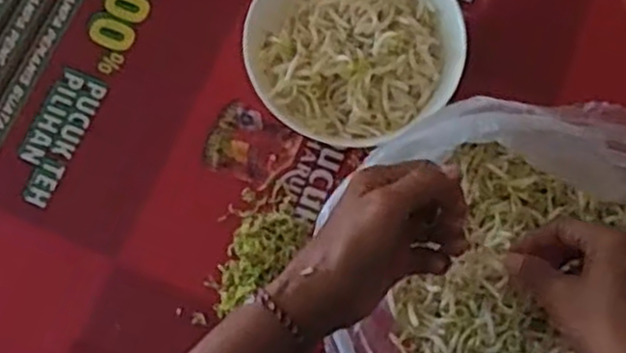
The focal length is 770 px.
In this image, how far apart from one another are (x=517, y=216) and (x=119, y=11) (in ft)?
1.05

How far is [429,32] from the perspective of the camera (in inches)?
20.68

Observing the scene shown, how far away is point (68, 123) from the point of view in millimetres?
556

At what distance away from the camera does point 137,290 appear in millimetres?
526

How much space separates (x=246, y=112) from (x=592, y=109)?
0.783 ft

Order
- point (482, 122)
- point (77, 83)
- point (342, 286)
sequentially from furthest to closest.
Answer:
point (77, 83) → point (482, 122) → point (342, 286)

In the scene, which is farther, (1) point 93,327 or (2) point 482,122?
(1) point 93,327

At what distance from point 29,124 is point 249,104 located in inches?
6.06

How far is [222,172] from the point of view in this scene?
54.2cm

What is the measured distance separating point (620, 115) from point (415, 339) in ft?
0.62

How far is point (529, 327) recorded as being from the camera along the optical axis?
1.506ft

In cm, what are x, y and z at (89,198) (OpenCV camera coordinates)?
(-15.4, 1.5, 54.5)

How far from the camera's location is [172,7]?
579 mm

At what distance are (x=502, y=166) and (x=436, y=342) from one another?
13.0cm

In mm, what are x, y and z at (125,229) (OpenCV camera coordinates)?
(-127, 36, 539)

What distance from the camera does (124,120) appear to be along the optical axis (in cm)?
55.6

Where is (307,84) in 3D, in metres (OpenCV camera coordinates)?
(-0.003, -0.060, 0.504)

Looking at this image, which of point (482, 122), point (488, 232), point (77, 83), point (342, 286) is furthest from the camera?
point (77, 83)

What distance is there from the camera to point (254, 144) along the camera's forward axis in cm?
54.7

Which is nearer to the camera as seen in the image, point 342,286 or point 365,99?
point 342,286

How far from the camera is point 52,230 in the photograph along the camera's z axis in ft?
1.77

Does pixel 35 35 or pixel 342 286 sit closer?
pixel 342 286
